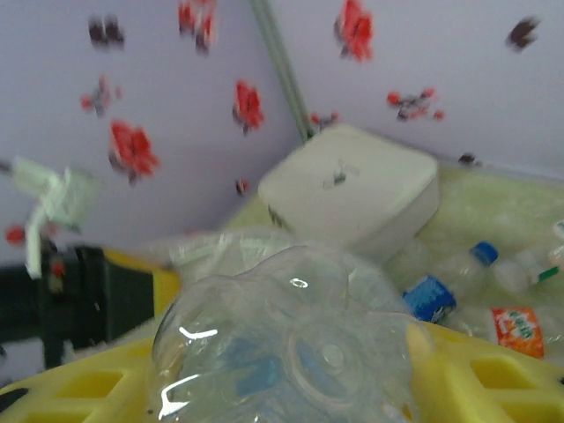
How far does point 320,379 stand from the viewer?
2.47 inches

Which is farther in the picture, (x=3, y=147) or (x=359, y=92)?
(x=359, y=92)

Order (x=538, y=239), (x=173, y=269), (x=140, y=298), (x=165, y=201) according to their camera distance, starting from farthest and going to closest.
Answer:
(x=165, y=201) → (x=538, y=239) → (x=173, y=269) → (x=140, y=298)

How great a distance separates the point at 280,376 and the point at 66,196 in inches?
8.90

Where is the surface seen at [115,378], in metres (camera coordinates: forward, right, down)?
(0.067, -0.033, 0.033)

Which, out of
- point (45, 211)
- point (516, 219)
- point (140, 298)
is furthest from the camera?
point (516, 219)

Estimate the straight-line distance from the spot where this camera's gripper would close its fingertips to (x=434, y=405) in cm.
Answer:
4.2

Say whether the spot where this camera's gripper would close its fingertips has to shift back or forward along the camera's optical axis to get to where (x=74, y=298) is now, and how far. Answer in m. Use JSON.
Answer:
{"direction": "forward", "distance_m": 0.138}

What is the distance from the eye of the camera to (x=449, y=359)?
67mm

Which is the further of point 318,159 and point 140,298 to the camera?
point 318,159

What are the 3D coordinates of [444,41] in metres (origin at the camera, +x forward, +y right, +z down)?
(0.527, 0.248, -0.264)

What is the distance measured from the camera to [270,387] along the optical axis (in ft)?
0.200

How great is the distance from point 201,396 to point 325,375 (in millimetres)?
23

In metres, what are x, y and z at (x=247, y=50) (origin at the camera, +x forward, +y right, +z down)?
(0.726, -0.079, -0.343)

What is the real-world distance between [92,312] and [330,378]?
0.232 m

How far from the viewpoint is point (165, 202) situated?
70.5cm

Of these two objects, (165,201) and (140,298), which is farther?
(165,201)

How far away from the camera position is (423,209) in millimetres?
536

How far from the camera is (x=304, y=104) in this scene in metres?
0.852

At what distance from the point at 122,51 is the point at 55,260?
467mm

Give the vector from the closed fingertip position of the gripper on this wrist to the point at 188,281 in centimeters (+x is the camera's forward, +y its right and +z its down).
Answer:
(19.6, -8.3, 2.2)

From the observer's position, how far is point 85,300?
23.7cm

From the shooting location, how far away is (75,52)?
1.719 feet

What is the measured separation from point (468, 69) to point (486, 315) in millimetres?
376

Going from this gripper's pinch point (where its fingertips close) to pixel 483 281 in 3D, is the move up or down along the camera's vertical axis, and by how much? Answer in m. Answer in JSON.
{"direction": "down", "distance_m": 0.058}

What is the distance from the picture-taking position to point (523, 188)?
1.799ft

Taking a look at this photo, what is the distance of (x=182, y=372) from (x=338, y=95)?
75.6 centimetres
